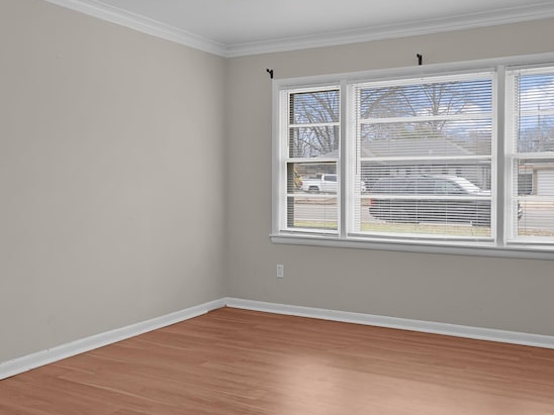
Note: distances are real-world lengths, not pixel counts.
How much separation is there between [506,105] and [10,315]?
3991 millimetres

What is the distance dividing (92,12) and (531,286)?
395 cm

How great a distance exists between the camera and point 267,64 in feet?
18.8

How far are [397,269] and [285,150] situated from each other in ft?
5.17

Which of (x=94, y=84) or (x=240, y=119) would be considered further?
(x=240, y=119)

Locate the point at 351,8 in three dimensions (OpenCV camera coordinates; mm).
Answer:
(570, -1532, 4549)

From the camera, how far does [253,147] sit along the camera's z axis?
5.83 m

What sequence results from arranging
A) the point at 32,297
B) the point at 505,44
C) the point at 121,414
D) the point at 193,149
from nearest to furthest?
the point at 121,414
the point at 32,297
the point at 505,44
the point at 193,149

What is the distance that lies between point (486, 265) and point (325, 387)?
1.93m

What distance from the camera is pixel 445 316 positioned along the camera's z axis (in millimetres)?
4965

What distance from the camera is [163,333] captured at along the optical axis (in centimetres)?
489

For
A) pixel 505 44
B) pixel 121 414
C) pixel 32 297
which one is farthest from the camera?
pixel 505 44

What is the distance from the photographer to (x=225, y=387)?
11.8 feet

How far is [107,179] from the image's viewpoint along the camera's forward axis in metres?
4.55

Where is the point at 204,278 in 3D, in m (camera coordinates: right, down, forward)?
(-0.71, 0.69, 5.72)

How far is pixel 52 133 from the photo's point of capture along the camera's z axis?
160 inches

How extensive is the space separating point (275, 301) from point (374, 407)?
2500mm

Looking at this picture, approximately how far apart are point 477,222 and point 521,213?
34cm

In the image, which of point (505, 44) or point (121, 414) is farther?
point (505, 44)

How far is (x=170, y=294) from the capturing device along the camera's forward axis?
17.3 feet

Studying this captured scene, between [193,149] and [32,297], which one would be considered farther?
[193,149]

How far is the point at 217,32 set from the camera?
530 cm

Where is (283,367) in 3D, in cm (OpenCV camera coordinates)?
(4, 109, 403)
